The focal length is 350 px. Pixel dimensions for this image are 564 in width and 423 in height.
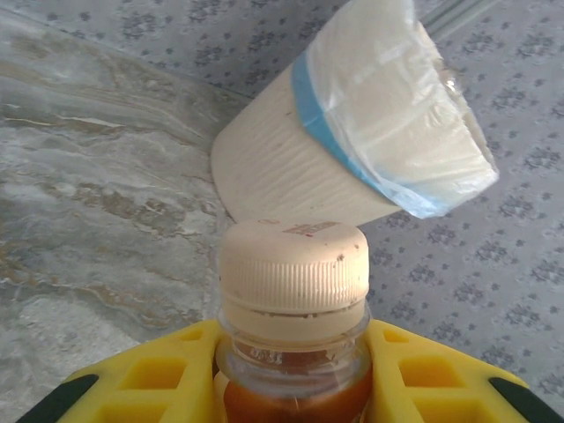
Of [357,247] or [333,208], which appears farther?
[333,208]

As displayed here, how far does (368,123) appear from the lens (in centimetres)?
32.3

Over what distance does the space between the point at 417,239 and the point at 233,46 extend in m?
0.48

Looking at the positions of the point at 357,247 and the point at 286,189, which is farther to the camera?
the point at 286,189

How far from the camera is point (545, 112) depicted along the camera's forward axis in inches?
21.67

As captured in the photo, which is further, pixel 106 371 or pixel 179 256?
pixel 179 256

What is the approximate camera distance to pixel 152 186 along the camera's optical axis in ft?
1.30

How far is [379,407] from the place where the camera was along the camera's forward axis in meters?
0.07

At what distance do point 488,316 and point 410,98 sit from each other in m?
0.49

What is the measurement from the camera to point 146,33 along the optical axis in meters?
0.45

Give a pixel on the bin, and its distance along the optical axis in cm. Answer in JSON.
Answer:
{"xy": [352, 132], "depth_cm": 33.3}

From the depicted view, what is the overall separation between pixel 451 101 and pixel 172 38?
0.38 metres

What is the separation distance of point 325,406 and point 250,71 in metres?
0.61

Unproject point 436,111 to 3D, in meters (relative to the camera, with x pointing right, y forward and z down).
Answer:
(0.129, 0.295, -0.086)

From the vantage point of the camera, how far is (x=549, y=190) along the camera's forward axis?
54.9 centimetres

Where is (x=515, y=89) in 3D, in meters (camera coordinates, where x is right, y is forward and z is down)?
(0.384, 0.574, -0.206)

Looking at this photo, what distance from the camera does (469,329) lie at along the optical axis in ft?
2.05

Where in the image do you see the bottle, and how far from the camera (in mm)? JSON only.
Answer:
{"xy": [293, 274], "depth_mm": 67}

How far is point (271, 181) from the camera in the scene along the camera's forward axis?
1.365 ft
